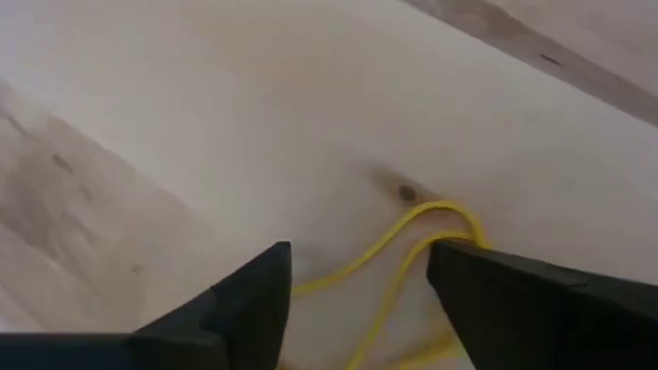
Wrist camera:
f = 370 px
Question: Using depth, how far is the spot at (x=482, y=329) from the spot at (x=475, y=44)?
Answer: Roughly 0.076 metres.

Question: Find the distance between the spot at (x=609, y=363) and the camera.
Answer: 0.044 metres, roughly.

Question: Estimate depth: the spot at (x=430, y=72).
Answer: Depth: 0.107 metres.

Question: Where along the depth axis is the spot at (x=265, y=351), counting from the camera?
Answer: It's roughly 0.082 metres from the lens.

Question: Tell which is farther away: the spot at (x=482, y=329) or the spot at (x=528, y=58).
Answer: The spot at (x=528, y=58) lies farther out.

Question: What's the z-distance of the spot at (x=640, y=32) from the camera?
Answer: Looks like 0.100 metres.

Question: Compute the depth of the spot at (x=475, y=44) in camera coordinates.
Answer: 0.105 metres or so.

